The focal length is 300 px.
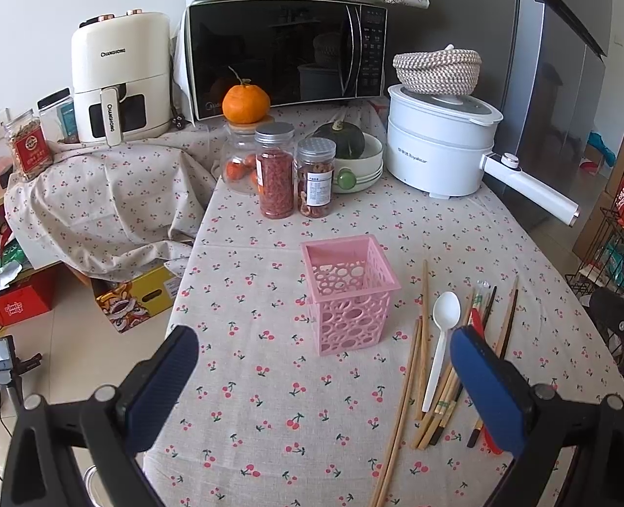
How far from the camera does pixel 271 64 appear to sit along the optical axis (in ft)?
1.695

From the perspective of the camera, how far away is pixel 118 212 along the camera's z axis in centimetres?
53.3

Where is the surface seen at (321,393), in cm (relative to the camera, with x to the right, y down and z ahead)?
(0.8, 13.8, 27.5)

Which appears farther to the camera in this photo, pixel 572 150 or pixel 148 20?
pixel 572 150

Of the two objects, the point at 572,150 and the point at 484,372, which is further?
the point at 572,150

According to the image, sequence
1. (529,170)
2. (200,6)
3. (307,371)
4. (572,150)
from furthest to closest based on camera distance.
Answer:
(572,150) → (529,170) → (200,6) → (307,371)

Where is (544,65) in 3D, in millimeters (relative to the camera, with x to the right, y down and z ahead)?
(516, -417, 413)

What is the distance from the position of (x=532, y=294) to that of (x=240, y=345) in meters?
0.411

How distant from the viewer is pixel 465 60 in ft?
1.282

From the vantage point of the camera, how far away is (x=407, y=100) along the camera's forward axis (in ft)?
1.477

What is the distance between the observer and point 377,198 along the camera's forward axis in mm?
534

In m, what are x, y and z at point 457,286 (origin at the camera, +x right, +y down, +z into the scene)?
(0.201, 0.047, 0.380)

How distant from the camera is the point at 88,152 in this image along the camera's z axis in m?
0.480

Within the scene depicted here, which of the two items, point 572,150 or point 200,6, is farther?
point 572,150

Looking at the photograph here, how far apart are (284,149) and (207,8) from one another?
0.331 m

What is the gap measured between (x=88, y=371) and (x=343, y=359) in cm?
67.5

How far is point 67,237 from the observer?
498 mm

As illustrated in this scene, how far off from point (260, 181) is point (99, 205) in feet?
1.226

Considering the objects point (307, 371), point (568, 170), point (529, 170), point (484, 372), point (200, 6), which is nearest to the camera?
point (484, 372)

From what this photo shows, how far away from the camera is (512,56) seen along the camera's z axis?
0.446 metres

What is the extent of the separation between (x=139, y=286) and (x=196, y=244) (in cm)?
31.3

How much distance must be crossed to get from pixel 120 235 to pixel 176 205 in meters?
0.148

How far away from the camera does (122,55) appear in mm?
401
